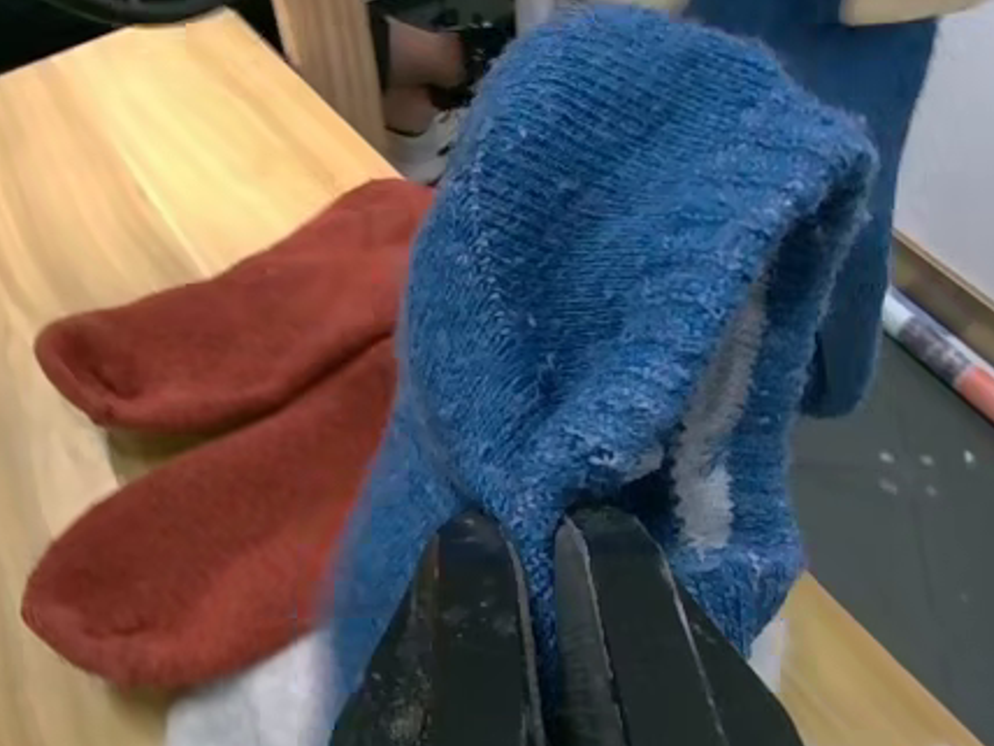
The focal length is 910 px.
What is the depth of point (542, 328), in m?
0.108
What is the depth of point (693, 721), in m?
0.064
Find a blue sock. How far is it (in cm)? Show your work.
Position in the image: (644, 221)
Opposite edges: (400, 332), (788, 426)
Span in the image = √((788 - 400)² + (426 - 332)²) = 399 px
Actual span ≈ 5.2 cm
Distance = focal length · actual span / span in the image = 910 · 5.2 / 399 = 11.9 cm
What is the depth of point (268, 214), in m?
0.417
